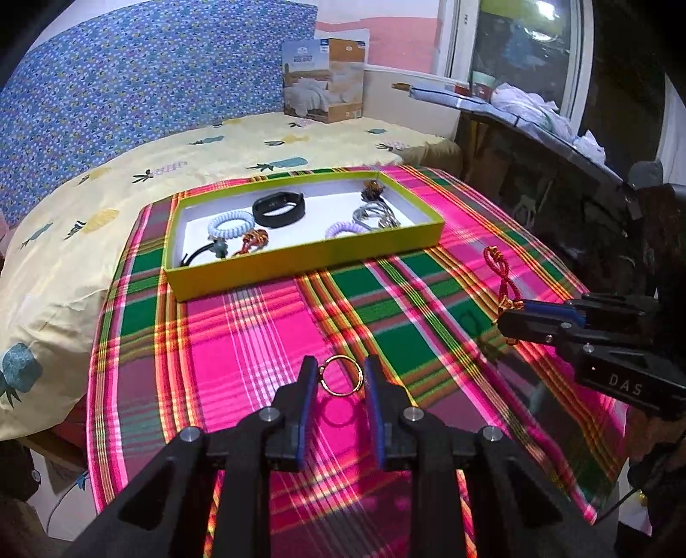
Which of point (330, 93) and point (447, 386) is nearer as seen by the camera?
point (447, 386)

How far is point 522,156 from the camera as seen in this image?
89.8 cm

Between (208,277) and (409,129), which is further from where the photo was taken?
(409,129)

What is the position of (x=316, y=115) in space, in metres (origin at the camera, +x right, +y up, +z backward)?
(-0.129, 1.003, -1.226)

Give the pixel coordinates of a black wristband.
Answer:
[279, 208]

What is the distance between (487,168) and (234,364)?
1.321 m

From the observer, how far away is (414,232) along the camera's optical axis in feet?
0.833

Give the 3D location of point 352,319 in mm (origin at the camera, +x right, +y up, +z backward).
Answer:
(10, -19, -201)

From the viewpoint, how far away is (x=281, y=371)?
0.543ft

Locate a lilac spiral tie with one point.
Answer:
(343, 228)

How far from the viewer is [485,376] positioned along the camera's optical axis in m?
0.172

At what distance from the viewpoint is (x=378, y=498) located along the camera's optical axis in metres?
0.112

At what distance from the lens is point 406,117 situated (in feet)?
3.917

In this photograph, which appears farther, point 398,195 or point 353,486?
point 398,195

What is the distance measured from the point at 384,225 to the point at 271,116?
1.393m

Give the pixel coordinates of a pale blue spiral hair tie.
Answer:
(226,225)

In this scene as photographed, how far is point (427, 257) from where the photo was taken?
0.268 m

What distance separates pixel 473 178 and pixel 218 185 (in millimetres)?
990

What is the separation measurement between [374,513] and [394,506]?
12mm

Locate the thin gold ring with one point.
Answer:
[340,375]

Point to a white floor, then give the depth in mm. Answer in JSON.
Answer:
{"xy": [300, 233], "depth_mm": 274}

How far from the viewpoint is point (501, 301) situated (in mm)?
163
